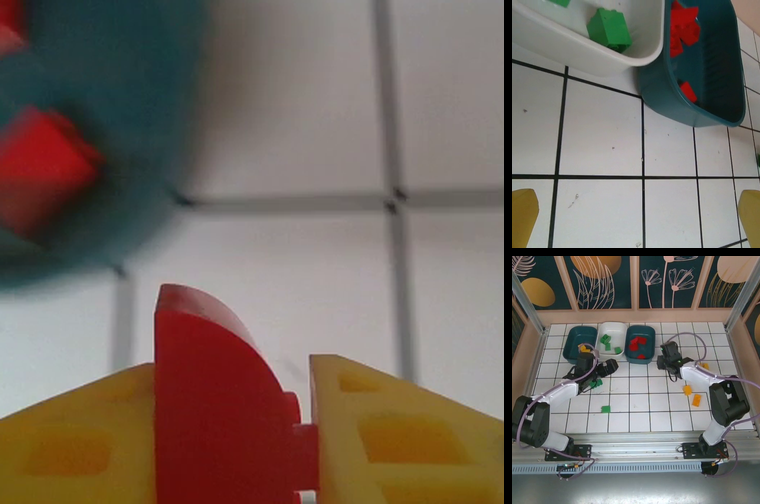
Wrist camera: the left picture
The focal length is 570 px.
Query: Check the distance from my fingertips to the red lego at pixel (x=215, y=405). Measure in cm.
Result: 3.0
